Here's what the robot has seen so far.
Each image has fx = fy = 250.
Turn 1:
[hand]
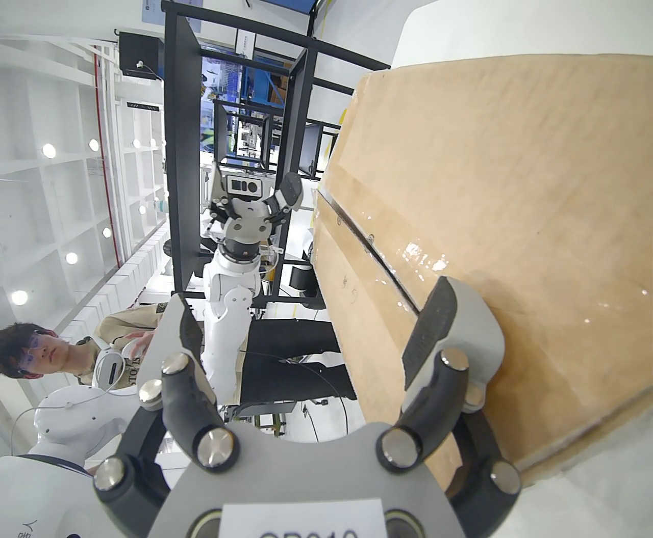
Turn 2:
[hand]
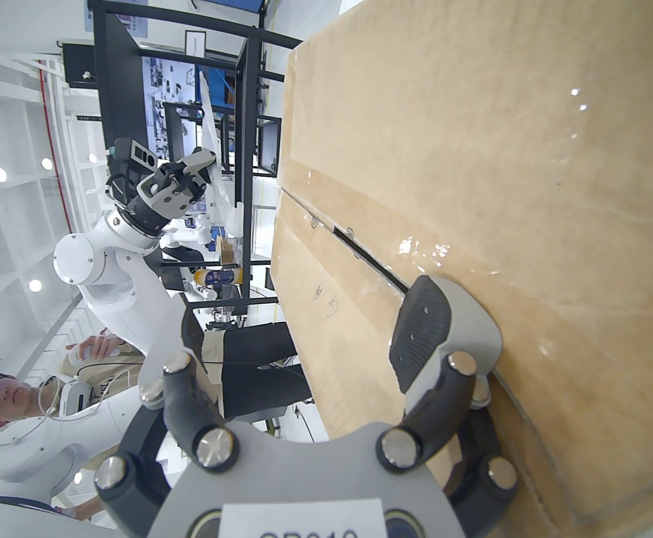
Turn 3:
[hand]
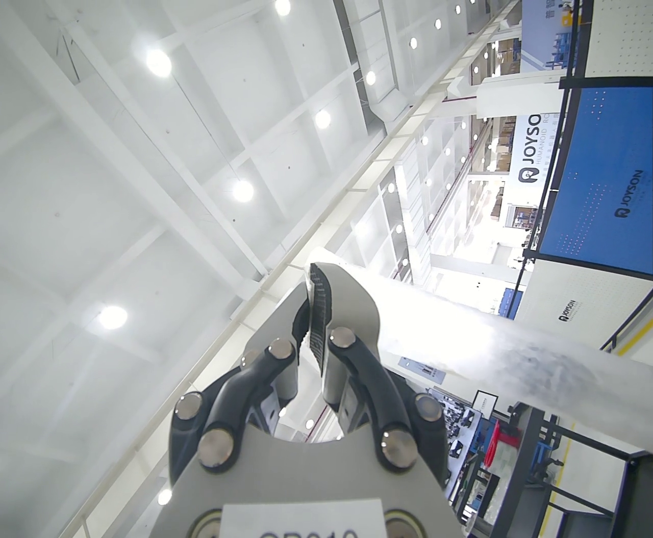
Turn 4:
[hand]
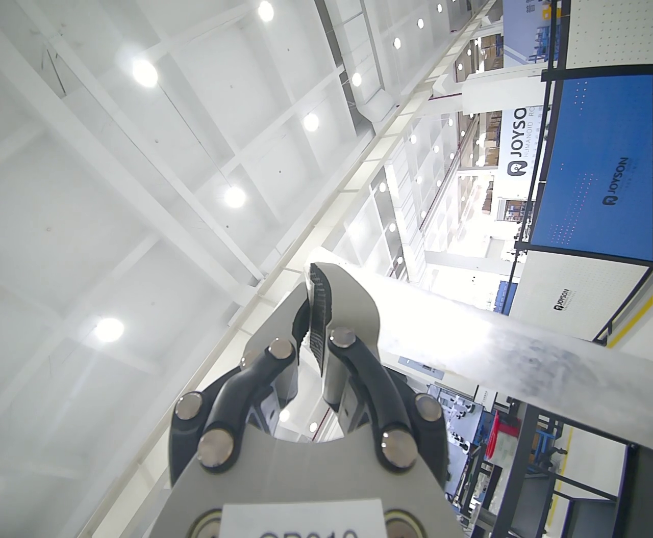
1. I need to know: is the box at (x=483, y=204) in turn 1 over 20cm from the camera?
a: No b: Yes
a
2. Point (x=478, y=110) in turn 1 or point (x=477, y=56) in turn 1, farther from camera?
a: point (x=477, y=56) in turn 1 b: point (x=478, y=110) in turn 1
a
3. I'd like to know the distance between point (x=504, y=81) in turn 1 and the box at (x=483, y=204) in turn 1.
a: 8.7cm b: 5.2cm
b
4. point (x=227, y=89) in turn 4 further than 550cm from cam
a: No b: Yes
a
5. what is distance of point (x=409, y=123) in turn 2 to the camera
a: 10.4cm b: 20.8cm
a
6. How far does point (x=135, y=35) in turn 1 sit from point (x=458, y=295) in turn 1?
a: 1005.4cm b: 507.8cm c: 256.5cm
b
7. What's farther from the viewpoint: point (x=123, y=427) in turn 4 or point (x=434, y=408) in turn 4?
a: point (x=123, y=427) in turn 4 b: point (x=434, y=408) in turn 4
a
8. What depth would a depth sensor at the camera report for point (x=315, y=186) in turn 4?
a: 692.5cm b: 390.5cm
b
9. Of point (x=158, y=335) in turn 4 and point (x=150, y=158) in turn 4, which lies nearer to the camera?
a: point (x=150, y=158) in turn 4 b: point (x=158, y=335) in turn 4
a
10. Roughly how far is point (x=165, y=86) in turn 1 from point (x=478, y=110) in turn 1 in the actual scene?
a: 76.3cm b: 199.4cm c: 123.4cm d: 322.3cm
a
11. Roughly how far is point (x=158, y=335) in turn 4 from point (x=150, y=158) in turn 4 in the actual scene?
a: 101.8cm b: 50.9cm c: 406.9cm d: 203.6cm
d
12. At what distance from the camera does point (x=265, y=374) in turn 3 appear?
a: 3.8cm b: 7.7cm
b
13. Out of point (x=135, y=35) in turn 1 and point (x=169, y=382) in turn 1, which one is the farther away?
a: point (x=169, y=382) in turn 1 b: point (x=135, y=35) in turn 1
b
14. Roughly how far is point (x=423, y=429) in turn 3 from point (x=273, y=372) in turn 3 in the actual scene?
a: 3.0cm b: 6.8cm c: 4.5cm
c
